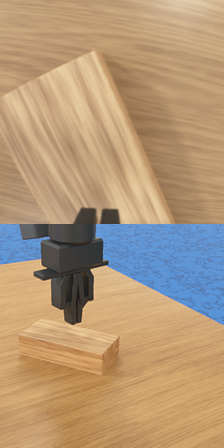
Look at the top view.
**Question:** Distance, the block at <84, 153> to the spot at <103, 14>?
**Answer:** Straight line: 7.0 centimetres.

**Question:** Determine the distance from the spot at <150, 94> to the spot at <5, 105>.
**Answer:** Roughly 7.2 centimetres.

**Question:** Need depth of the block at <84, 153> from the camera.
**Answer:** Close to 11.7 centimetres.

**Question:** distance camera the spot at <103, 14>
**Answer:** About 13.3 centimetres.

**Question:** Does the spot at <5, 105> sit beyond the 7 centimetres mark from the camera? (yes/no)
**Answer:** yes

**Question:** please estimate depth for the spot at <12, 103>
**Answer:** About 11.4 centimetres.

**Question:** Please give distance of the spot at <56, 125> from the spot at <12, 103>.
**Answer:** The distance is about 2.2 centimetres.

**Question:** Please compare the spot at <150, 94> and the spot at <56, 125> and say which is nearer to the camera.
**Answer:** Should be the spot at <56, 125>.

